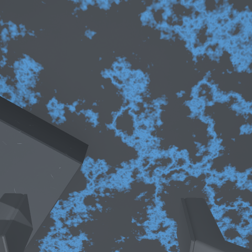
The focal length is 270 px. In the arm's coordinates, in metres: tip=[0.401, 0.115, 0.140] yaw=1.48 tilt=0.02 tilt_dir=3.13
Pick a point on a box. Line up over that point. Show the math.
Box: at (9, 157)
Going straight down, the gripper lands at: (113, 141)
Gap right in the image ~ -0.062 m
Gap up in the image ~ 0.001 m
Image right, in the arm's axes = (cos(yaw), sin(yaw)) = (cos(1.48), sin(1.48)) = (0.091, 0.996)
Image up, in the arm's axes = (-sin(yaw), cos(yaw)) = (-0.996, 0.091)
Move = gap right * image right + gap up * image up = -0.062 * (0.091, 0.996) + 0.001 * (-0.996, 0.091) = (-0.007, -0.062) m
New position = tip + move = (0.401, 0.115) + (-0.007, -0.062) = (0.394, 0.053) m
Distance to move = sqrt((-0.007)**2 + (-0.062)**2) = 0.062 m
Already lined up (within 0.02 m)? 0.062 >= 0.02, so no
